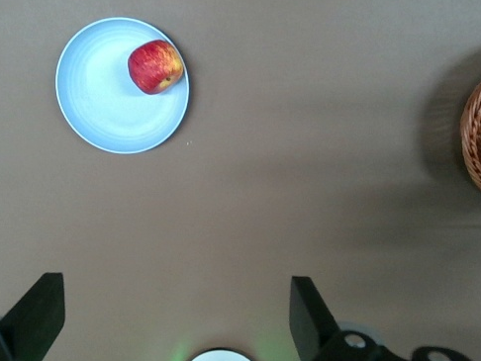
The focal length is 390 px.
Let me check the distance from the light blue plate at pixel (123, 120) to the apple at pixel (155, 65). Measure in centimeters. Return JSON.
=> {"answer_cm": 12.3}
Work out which of the light blue plate and the apple at pixel (155, 65) is closer to the camera. Return JSON.
=> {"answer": "apple"}
What gripper opening do I need for the apple at pixel (155, 65)? Measure in centimeters. Return JSON.
=> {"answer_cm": 7.1}
